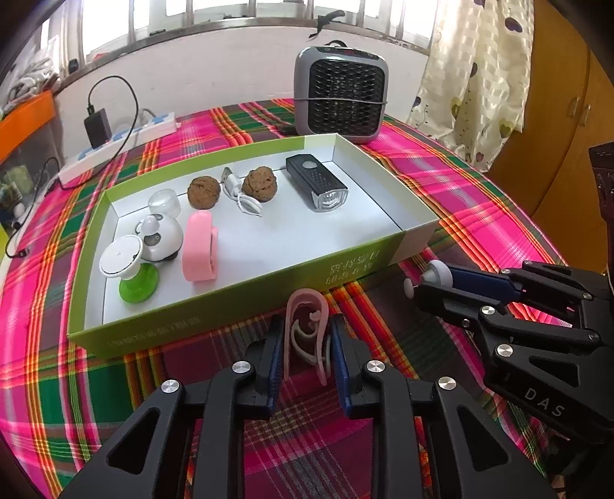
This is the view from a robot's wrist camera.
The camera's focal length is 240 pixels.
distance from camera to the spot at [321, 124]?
about 25.0 centimeters
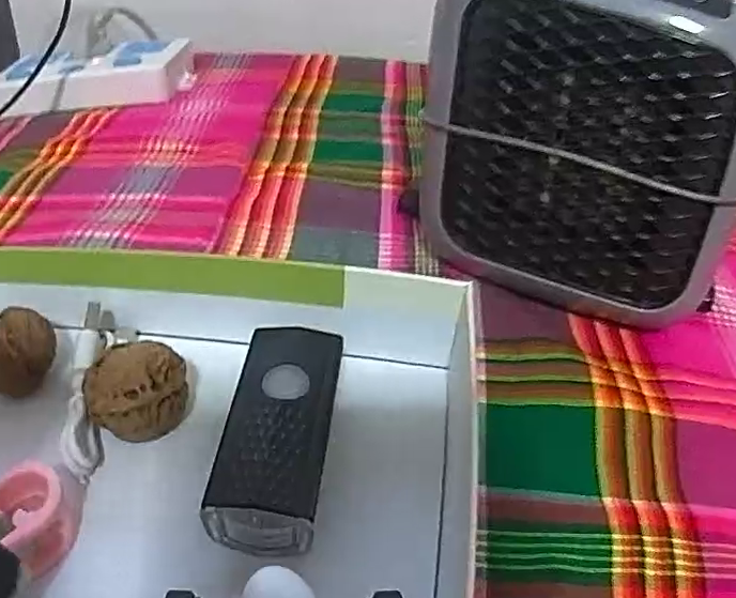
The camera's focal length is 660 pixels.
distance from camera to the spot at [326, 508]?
about 16.7 centimeters
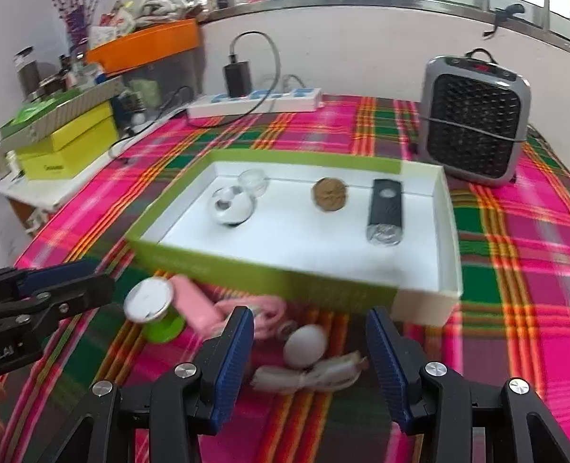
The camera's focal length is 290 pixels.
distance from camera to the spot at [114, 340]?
about 18.0 centimeters
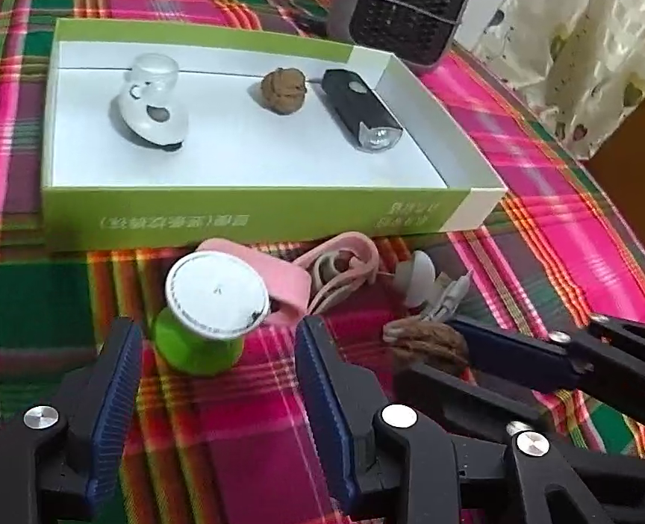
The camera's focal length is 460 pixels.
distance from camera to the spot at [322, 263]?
about 19.7 centimeters
